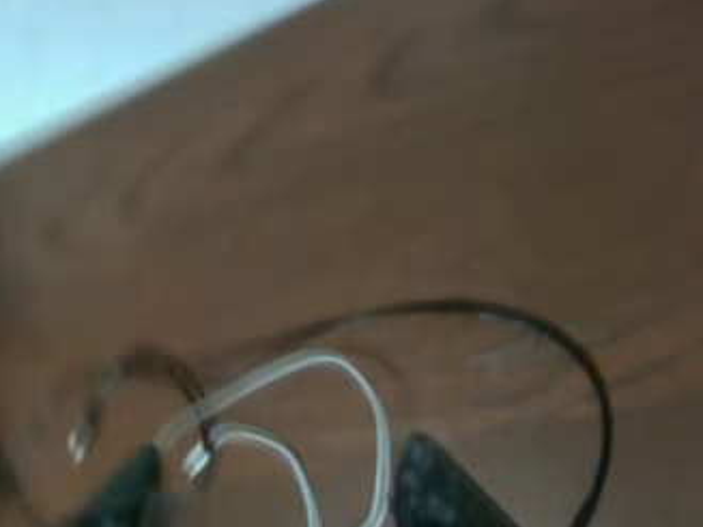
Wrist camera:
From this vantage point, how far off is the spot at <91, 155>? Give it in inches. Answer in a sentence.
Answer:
Measured from the camera, the spot at <91, 155> is 24.7 inches away.
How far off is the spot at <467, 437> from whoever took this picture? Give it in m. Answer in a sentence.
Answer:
From where the picture was taken, the spot at <467, 437> is about 0.453 meters away.
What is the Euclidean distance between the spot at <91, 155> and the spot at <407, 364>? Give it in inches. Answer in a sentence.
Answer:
The distance of the spot at <91, 155> from the spot at <407, 364> is about 14.1 inches.
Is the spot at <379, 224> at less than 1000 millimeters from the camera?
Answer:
yep
